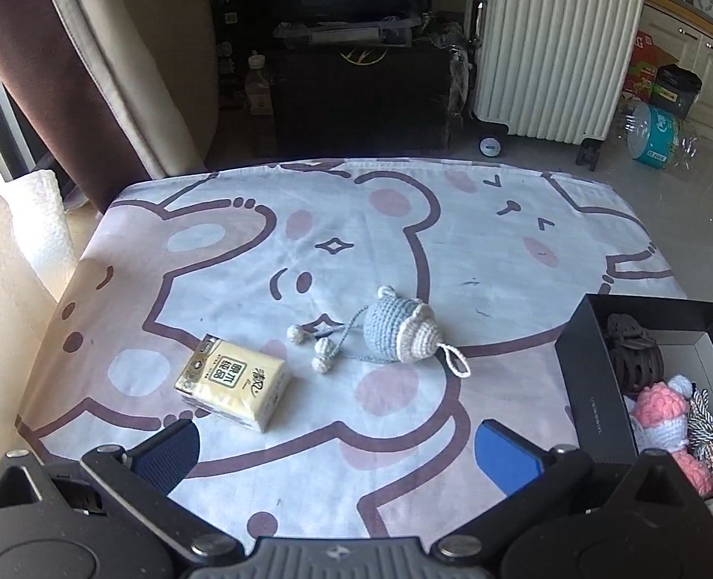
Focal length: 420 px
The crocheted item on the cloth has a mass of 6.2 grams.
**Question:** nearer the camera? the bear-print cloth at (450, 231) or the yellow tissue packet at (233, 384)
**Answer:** The yellow tissue packet.

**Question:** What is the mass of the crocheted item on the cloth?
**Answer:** 6.2 grams

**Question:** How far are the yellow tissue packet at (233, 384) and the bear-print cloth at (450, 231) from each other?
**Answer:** About 27.5cm.

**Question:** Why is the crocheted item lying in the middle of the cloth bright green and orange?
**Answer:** It is blue-grey and white.

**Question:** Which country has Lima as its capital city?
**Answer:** Peru

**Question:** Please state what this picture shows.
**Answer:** A two-fingered gripper faces a table covered with a cartoon-print cloth, on which lie a small packet and a crocheted item, with an open black box at the right.

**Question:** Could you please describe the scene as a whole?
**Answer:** The scene is an indoor room with a table draped in a pale cloth printed with cartoon animals. A yellowish packet and a crocheted item rest on the cloth, while an open black box on the right holds further knitted or corded items. Behind the table are a curtain, a dark box-like object, a white finned appliance on wheels and a plastic bottle with a blue label.

